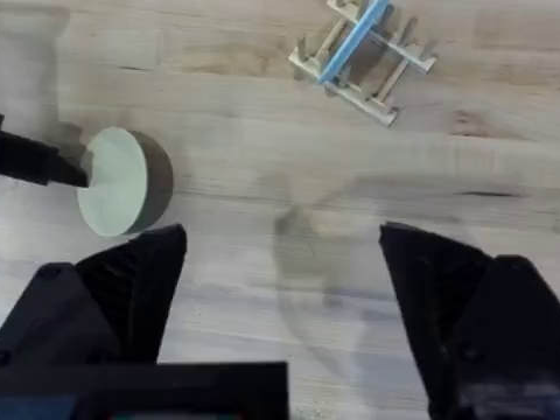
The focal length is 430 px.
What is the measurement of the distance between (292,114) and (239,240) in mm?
147

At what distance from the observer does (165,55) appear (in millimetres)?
469

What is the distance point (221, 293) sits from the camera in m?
0.47

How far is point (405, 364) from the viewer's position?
449 mm

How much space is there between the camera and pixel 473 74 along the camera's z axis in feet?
1.44

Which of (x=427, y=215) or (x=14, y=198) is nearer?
(x=427, y=215)

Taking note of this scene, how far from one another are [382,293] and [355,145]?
159 millimetres

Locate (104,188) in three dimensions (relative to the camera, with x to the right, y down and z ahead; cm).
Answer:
(-18.8, -2.3, 45.6)

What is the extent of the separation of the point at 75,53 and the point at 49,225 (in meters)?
0.20

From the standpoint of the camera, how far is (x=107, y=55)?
0.47 metres

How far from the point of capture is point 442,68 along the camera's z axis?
442mm

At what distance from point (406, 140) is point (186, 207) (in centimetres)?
24.7

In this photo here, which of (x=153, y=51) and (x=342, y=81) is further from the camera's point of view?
(x=153, y=51)

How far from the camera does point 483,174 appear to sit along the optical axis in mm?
440

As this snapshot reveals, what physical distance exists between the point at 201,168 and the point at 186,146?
30 millimetres

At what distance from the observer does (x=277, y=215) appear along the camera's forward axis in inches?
18.08

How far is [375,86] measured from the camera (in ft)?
1.46

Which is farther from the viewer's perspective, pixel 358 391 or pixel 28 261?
pixel 28 261

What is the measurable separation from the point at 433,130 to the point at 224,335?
12.27 inches

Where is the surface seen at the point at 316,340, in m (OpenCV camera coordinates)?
(0.039, 0.139, 0.457)

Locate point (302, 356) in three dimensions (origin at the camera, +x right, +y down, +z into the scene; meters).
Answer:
(0.024, 0.157, 0.458)
